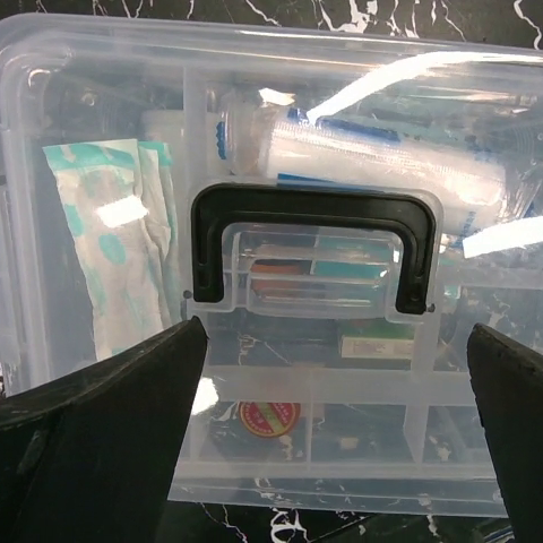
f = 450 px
Which way would a fan aimed from the dark handle located at (225, 204) at the medicine kit located at (343, 198) push the air, right or left as seen by the camera?
A) right
B) left
A)
If the picture were rotated 90 degrees to the right, would the medicine kit located at (343, 198) sit above or below the dark handle located at (225, 204)?
A) below
B) above
A)
